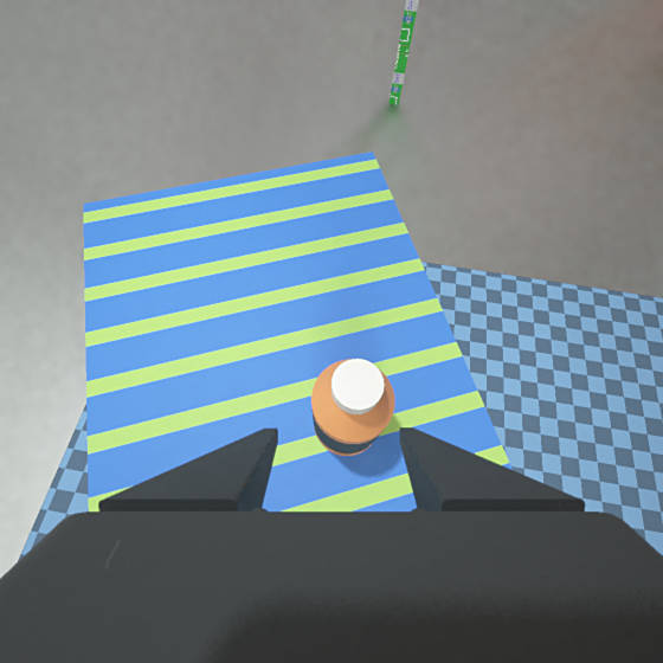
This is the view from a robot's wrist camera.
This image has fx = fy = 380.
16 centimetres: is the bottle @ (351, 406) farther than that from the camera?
Yes.
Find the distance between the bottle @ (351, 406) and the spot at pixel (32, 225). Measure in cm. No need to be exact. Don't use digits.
One hundred thirty-five centimetres.
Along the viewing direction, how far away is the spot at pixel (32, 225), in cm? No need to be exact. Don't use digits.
One hundred fifteen centimetres.
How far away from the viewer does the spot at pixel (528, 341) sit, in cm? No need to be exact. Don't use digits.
Thirty-six centimetres.
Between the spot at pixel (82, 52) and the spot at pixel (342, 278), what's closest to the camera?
The spot at pixel (342, 278).
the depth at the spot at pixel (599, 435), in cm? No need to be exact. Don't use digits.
Thirty-two centimetres.
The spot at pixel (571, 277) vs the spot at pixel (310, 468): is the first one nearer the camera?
No.
